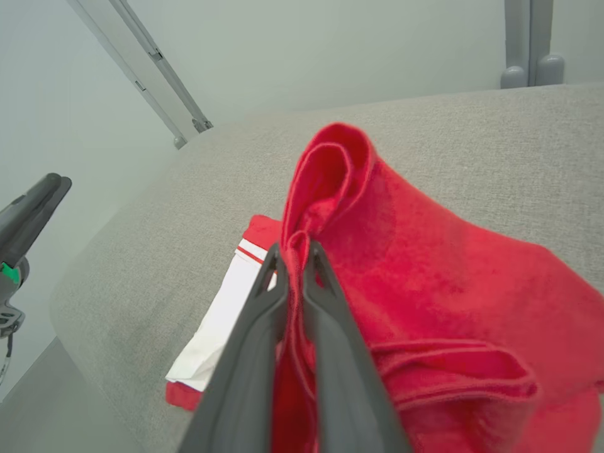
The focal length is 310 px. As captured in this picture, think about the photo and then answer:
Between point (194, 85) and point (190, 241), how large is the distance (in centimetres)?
81.9

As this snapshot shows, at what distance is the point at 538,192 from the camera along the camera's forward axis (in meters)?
0.226

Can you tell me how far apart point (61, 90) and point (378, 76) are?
80.5 centimetres

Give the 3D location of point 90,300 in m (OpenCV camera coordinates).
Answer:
(-0.293, 0.103, 0.411)

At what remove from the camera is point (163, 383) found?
0.889 ft

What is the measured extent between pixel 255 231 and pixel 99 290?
10.87 inches

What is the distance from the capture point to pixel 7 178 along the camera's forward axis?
0.701 metres

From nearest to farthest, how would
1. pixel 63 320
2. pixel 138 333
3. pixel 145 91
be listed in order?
1. pixel 138 333
2. pixel 63 320
3. pixel 145 91

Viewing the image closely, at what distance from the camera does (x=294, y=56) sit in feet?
2.452

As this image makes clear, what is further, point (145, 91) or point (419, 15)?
point (145, 91)

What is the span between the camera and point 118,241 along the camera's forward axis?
1.548 ft

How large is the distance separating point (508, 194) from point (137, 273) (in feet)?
1.328

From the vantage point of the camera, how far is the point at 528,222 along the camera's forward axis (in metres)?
0.214

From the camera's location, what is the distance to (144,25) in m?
0.894

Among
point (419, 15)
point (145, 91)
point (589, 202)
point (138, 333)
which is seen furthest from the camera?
point (145, 91)

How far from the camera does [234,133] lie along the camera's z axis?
0.563 m

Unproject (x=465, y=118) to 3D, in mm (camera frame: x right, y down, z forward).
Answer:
(165, -109, 320)

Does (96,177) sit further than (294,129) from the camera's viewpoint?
Yes

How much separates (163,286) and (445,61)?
63.5 cm

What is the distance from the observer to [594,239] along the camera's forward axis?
19.0cm

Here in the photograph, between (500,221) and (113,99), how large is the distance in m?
1.019

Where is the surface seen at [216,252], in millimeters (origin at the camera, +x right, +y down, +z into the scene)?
(-95, 29, 338)
